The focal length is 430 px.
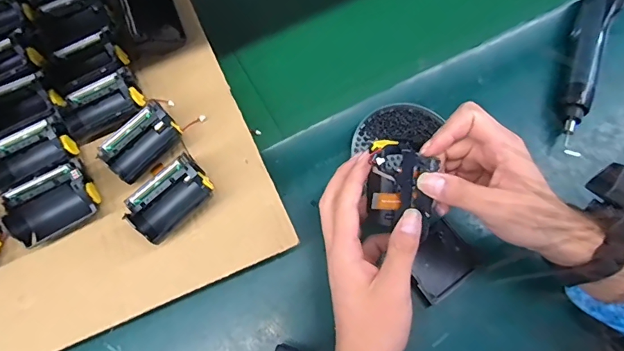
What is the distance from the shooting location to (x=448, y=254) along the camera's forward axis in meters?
0.431

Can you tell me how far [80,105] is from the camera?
0.417 meters

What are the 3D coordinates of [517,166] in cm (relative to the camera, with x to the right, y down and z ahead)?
(15.2, -0.6, 31.8)

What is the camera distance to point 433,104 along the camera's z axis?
0.490 meters

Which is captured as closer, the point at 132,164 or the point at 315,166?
the point at 132,164

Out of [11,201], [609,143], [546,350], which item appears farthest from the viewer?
[609,143]

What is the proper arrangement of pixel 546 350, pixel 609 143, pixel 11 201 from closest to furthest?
pixel 11 201 < pixel 546 350 < pixel 609 143

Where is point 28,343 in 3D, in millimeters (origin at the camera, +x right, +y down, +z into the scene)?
(-228, 134, 346)

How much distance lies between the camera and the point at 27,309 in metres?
0.355

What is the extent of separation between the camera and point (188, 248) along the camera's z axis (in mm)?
379

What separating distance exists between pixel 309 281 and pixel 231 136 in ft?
0.535

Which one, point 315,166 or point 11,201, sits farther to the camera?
point 315,166

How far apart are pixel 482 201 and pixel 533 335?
0.589ft

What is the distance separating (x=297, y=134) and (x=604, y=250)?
29.9 centimetres

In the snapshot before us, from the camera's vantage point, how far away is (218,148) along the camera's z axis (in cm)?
41.7

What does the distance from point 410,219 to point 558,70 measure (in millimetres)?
305

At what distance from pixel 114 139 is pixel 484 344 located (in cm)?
39.9

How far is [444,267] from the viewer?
0.428 m

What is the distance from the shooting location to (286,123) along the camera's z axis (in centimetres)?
49.6

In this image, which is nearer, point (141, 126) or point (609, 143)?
point (141, 126)

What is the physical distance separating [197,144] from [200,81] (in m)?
0.073

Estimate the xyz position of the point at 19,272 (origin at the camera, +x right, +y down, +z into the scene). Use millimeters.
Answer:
(-246, 82, 363)

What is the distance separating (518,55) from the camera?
1.725ft
